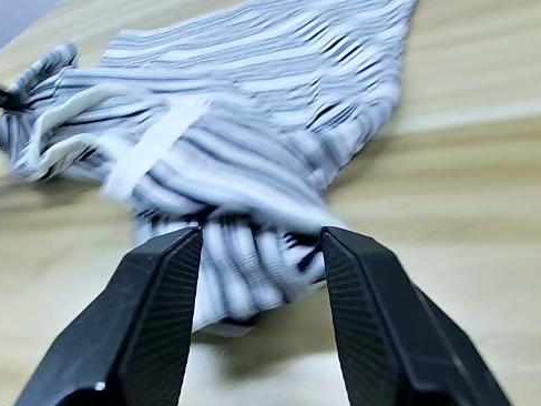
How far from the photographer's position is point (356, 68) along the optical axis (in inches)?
7.82

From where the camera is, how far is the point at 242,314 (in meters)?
0.114

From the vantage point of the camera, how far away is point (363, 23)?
0.231m

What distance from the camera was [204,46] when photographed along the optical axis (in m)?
0.310

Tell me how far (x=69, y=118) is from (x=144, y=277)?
213mm

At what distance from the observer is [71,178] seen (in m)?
0.240

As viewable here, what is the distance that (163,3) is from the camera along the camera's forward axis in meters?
0.467

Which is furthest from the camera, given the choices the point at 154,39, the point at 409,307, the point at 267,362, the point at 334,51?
the point at 154,39

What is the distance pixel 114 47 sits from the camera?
404mm

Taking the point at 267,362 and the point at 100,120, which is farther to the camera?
the point at 100,120

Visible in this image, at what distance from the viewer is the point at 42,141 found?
0.225 m

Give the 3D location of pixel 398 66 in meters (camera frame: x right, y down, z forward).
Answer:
(0.070, -0.075, 0.189)

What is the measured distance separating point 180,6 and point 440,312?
0.477m

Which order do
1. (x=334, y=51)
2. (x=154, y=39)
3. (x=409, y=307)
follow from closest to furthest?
(x=409, y=307)
(x=334, y=51)
(x=154, y=39)

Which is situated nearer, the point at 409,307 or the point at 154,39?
the point at 409,307

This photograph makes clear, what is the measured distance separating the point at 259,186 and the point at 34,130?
21.5 cm

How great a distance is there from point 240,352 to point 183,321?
45 millimetres

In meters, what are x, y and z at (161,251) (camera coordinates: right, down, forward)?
(-0.025, 0.011, 0.075)

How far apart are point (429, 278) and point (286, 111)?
4.76 inches

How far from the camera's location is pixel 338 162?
15.5 cm

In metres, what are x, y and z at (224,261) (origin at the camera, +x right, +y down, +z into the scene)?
(-0.017, 0.021, 0.120)

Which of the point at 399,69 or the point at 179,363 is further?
the point at 399,69

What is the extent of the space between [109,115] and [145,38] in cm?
20.0
